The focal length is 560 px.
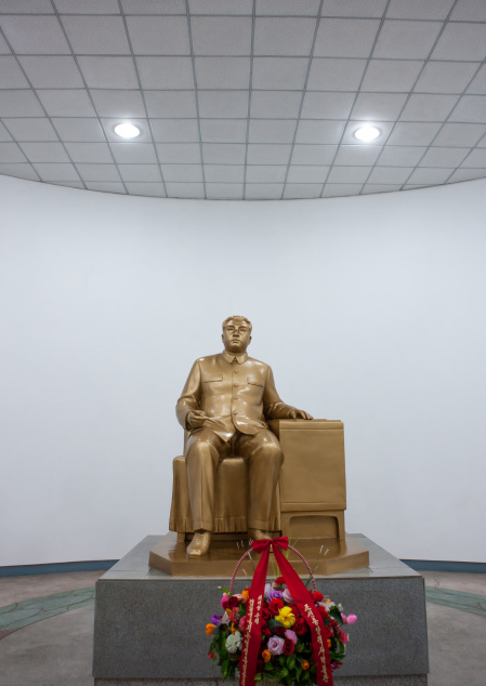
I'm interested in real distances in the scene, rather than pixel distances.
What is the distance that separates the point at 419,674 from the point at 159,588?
140cm

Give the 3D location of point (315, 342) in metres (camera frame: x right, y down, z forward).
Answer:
(0.85, -0.01, 6.57)

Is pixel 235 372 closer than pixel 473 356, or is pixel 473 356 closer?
pixel 235 372

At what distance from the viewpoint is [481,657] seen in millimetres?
3327

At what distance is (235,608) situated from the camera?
2058 mm

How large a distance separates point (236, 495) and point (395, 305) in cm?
381

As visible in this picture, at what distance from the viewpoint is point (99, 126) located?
18.2 feet

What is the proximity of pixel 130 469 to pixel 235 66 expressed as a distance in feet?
13.7

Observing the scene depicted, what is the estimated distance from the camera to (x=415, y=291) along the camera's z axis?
6.56 meters

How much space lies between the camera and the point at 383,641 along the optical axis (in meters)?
2.86

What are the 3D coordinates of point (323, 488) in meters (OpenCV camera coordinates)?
(0.51, 0.92, 3.57)

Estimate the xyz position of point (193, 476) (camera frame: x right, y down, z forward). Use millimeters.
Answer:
(-294, 788, 3305)

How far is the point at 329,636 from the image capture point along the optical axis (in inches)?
79.3

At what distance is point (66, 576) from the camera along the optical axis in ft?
18.8

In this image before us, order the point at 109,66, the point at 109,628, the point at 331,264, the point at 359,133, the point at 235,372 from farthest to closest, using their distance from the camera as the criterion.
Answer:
the point at 331,264 → the point at 359,133 → the point at 109,66 → the point at 235,372 → the point at 109,628

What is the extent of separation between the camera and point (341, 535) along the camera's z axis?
11.7 feet

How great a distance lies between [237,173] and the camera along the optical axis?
21.1 ft

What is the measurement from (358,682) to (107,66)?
4.82 metres

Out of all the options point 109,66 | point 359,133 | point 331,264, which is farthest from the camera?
point 331,264

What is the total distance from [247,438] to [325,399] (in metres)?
2.98

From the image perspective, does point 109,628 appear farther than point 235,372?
No

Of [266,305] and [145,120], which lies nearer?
[145,120]

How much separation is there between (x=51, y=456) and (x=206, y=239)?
3062mm
